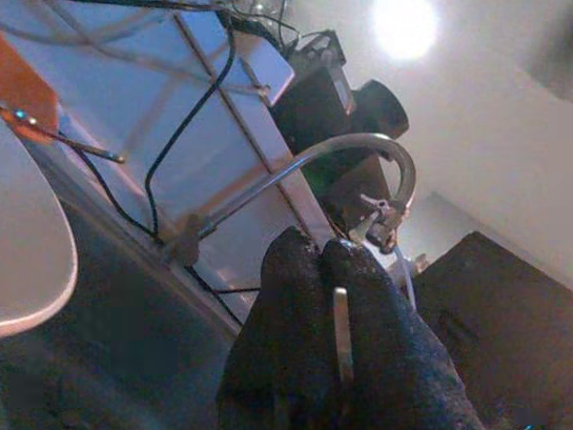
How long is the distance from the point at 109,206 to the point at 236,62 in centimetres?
23.9

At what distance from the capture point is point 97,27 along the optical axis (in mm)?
456

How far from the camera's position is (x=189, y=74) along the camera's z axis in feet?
1.709

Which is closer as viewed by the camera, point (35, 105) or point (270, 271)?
point (270, 271)

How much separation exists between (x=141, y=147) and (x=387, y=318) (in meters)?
0.533

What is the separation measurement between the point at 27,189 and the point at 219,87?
0.374m

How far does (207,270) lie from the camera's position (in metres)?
0.717

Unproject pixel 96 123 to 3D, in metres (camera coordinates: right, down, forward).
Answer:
(-0.231, -0.110, 0.513)

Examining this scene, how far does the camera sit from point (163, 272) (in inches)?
22.71

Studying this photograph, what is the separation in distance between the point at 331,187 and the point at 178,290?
0.295m

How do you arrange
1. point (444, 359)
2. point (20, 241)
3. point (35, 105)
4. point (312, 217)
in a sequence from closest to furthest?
point (444, 359), point (20, 241), point (35, 105), point (312, 217)

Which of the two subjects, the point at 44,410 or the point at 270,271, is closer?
the point at 270,271

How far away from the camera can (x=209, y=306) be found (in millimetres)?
676

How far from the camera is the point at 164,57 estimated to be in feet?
1.641

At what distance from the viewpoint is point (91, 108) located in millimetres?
502

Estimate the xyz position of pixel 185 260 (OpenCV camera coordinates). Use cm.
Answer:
(-12.9, 5.9, 53.9)

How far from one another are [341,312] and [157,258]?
541mm

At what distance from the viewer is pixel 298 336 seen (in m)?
0.062

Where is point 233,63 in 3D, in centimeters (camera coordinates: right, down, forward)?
(-6.3, -17.8, 50.5)

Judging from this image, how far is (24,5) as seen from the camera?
415mm

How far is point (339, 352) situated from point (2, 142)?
192 millimetres

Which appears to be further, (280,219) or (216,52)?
(280,219)

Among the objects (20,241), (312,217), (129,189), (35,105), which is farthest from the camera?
(312,217)
